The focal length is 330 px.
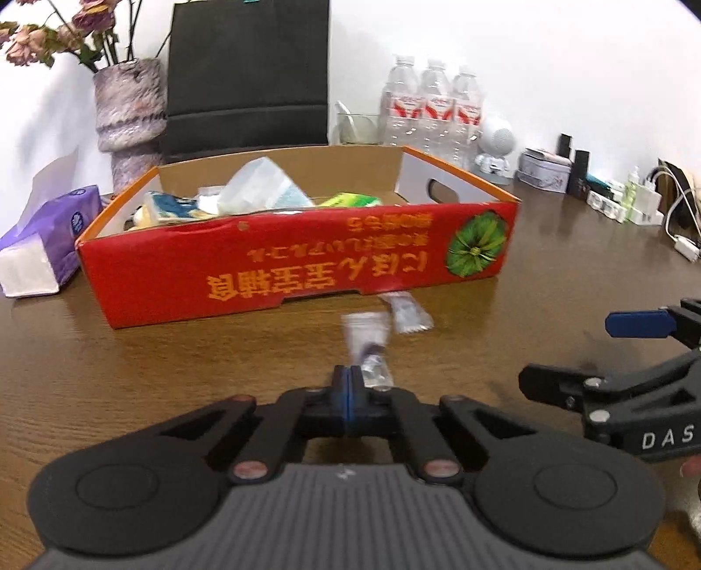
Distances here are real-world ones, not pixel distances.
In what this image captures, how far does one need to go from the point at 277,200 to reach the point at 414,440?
0.577ft

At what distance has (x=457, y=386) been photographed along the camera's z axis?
0.568 ft

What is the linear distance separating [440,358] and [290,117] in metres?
0.417

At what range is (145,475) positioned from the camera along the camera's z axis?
4.9 centimetres

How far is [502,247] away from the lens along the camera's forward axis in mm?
254

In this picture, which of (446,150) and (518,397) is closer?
(518,397)

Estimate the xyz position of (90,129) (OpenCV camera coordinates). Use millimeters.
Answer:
(-534, -342, 453)

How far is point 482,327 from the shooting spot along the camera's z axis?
0.711 feet

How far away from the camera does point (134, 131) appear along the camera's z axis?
0.393 metres

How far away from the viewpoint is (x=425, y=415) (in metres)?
0.084

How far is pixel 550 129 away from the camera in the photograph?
60.0cm

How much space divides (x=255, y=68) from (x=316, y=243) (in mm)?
375

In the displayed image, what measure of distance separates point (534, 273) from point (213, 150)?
0.471 meters

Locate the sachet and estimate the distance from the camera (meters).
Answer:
(370, 350), 0.195 meters

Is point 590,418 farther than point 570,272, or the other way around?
point 570,272

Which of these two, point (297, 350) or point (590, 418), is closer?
point (590, 418)

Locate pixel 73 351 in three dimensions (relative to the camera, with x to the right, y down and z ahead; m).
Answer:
(-0.201, 0.042, 0.175)

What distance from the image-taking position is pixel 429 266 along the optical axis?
243mm
